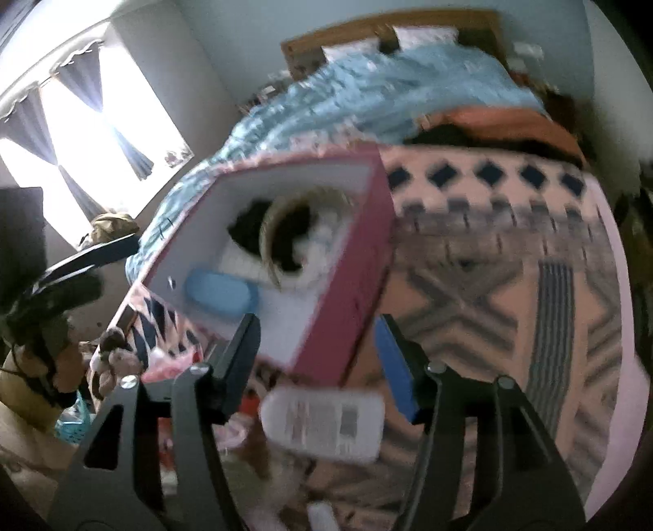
**Which is the far one, point column 359, row 346 or point column 414, row 104?**
Point column 414, row 104.

**Camera distance of point column 367, row 107?**
807 mm.

**Please compare point column 175, row 388 and point column 148, row 366 and say which is nearer to the camera.**
Point column 175, row 388.

